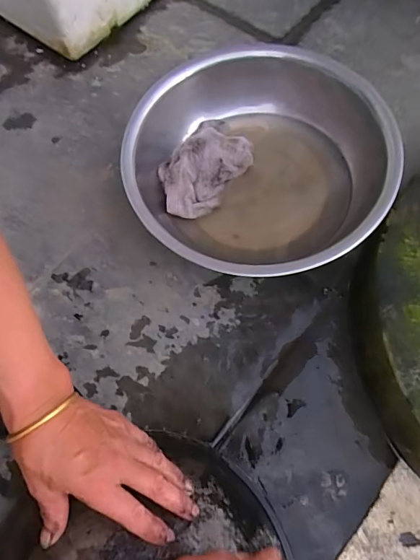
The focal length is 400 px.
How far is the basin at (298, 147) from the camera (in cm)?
51.0
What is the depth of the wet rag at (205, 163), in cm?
53.3
